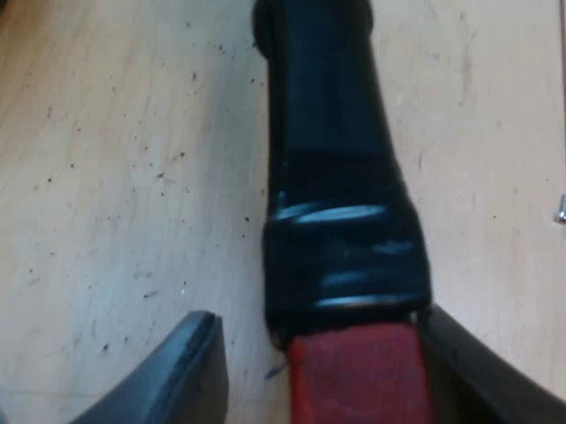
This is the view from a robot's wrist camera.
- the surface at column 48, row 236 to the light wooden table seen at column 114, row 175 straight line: 1.5 in
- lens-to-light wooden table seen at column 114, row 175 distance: 9.9 in
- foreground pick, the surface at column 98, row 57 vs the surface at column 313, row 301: the surface at column 313, row 301
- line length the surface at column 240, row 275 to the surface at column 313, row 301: 5.4 in
